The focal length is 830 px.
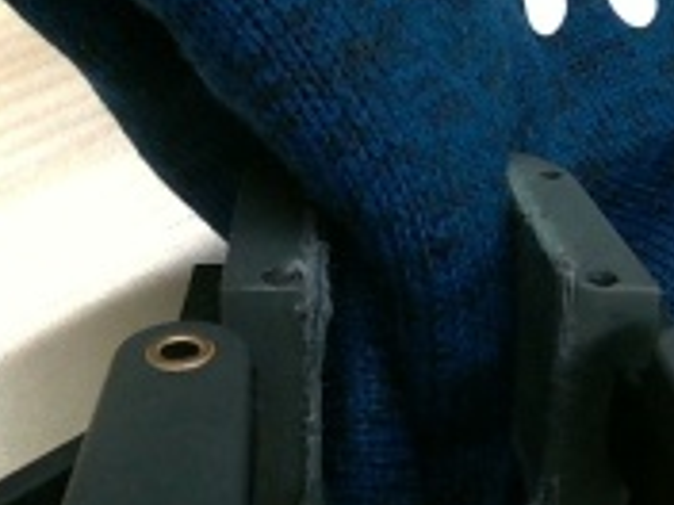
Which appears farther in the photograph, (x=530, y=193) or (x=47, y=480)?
(x=530, y=193)

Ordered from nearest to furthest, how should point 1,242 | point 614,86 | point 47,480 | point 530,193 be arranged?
1. point 47,480
2. point 530,193
3. point 614,86
4. point 1,242

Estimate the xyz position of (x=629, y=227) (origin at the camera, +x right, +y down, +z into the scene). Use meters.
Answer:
(0.036, -0.003, 0.101)

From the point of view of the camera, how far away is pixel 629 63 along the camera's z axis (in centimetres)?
11.7

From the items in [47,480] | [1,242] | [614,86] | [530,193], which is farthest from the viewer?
[1,242]

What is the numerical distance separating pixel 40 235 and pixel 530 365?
126 mm

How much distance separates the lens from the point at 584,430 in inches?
3.10

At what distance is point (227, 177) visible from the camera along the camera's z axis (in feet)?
0.33

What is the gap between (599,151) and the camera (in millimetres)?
113

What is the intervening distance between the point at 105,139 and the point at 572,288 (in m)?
0.14

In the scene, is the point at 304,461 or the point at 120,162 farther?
the point at 120,162

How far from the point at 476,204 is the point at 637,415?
27 millimetres

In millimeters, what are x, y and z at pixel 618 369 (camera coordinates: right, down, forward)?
(25, 10, 76)

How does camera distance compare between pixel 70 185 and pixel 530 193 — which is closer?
pixel 530 193

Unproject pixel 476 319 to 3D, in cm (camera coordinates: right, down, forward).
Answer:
(1.5, 0.7, 8.9)

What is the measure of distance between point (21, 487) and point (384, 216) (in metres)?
0.04

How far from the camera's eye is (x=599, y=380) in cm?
7.6

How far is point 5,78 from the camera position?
0.19 meters

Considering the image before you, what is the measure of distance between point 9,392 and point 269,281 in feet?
0.35

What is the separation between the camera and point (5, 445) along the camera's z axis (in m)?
0.16

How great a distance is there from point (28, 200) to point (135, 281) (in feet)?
0.10

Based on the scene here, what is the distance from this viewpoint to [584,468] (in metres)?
0.08

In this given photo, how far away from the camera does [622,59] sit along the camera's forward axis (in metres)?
0.12
